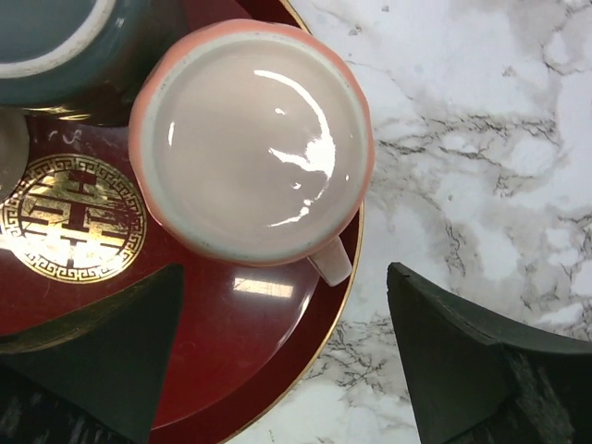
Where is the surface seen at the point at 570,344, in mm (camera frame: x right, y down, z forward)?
(48, 21, 63)

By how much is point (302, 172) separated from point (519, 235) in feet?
0.691

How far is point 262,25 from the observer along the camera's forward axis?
0.107 meters

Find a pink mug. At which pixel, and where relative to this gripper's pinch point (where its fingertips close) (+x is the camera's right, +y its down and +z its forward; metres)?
(252, 140), offset (-0.008, -0.045, -0.038)

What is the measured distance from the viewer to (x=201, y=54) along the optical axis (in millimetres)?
103

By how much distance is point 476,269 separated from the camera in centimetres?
25.6

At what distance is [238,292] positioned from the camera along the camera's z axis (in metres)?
0.219

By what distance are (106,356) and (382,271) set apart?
18.3 cm

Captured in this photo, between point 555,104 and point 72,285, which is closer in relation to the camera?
point 72,285

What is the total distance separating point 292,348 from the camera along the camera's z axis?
225mm

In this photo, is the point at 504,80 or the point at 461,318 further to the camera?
the point at 504,80

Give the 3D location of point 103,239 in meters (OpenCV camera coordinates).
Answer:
(-0.105, 0.008, 0.194)

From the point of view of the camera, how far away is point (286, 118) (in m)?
0.112

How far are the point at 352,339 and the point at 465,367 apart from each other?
17.8 centimetres

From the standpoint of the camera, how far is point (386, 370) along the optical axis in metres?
0.261

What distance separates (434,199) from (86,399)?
0.213 m

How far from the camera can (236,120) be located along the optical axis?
109mm

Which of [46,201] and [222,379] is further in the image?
[222,379]
